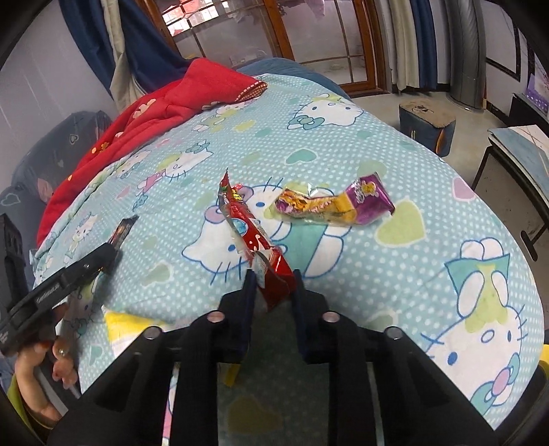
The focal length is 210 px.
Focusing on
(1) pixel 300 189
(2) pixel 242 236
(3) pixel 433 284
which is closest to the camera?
(3) pixel 433 284

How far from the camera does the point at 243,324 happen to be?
3.02 inches

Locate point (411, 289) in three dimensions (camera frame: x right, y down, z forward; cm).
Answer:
(7.9, 3.6, 9.7)

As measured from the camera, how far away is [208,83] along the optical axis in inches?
12.87

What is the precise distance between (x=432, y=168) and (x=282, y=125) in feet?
0.58

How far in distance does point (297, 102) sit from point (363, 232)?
9.25 inches

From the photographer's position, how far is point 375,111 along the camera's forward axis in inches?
49.32

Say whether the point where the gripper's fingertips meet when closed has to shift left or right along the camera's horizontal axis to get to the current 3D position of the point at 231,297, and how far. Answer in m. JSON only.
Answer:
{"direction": "left", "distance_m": 0.021}

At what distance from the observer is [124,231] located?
0.20 meters

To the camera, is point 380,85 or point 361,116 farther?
point 380,85

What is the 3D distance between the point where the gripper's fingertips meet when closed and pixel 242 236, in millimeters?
37

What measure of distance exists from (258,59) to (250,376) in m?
1.82

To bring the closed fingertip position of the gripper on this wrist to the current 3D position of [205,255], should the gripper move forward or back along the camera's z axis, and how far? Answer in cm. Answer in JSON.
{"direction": "forward", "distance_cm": 2.4}

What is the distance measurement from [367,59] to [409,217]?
2.01 m

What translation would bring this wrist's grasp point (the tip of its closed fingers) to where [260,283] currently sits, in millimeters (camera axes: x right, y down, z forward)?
(-8, -4, -15)

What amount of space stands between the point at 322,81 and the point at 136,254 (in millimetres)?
822

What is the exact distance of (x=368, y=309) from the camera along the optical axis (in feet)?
0.33

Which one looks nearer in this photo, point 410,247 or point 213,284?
point 410,247

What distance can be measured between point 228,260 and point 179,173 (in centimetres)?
15.9

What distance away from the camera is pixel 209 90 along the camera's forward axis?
1.096 ft

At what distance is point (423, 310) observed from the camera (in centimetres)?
8.7

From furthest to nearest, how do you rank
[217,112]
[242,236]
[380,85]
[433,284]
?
[380,85] > [217,112] > [242,236] > [433,284]

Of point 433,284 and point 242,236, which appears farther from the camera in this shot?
point 242,236

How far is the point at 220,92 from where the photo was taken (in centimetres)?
33.5

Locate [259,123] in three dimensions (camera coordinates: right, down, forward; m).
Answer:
(-0.018, -0.138, 0.263)

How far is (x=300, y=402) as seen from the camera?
78mm

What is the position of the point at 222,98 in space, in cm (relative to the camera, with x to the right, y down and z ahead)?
(-9.6, -24.4, 34.6)
